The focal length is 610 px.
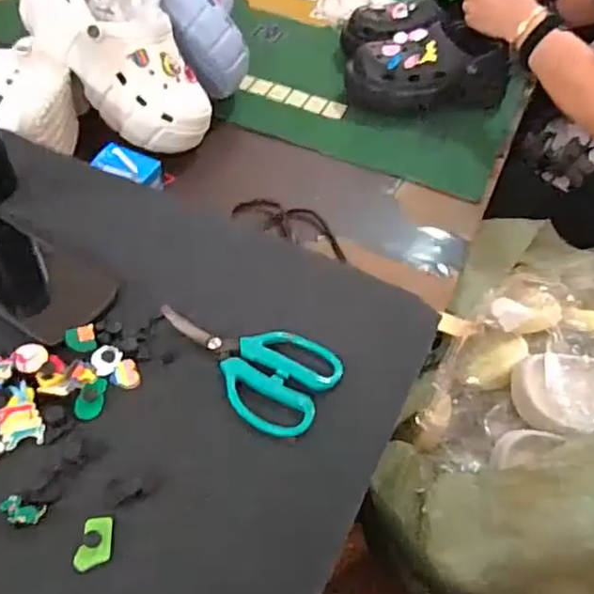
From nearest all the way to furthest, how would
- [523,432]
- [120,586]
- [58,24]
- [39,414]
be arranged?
[120,586]
[39,414]
[523,432]
[58,24]

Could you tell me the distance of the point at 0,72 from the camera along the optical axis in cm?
74.5

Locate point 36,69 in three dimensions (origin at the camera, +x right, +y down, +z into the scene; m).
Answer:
(-0.314, -0.275, 0.743)

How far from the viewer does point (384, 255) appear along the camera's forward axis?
2.583 ft

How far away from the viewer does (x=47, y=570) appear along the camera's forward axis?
15.05 inches

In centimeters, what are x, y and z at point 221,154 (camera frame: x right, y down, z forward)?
(-10.1, -19.1, 82.4)

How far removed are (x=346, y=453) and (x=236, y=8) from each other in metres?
0.847

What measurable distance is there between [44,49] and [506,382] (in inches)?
26.60

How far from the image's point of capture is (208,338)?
1.643 ft

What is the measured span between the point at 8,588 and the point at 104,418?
0.123 meters

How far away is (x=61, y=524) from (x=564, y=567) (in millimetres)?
437

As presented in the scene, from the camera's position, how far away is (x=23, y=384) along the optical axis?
0.457 meters

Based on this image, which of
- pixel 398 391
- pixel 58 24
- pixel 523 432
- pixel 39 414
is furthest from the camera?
pixel 58 24

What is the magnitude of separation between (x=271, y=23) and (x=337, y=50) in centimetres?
13.3

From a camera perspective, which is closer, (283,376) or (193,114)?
(283,376)

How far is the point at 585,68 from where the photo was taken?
77.9cm

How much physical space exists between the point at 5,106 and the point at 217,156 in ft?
0.842

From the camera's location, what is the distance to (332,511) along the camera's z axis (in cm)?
46.1

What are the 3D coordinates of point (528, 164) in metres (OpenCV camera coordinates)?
(0.404, -0.232, 1.067)

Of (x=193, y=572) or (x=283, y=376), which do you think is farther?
(x=283, y=376)

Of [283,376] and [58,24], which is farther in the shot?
[58,24]

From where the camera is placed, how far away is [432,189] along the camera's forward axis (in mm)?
812

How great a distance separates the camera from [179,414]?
46.1 centimetres
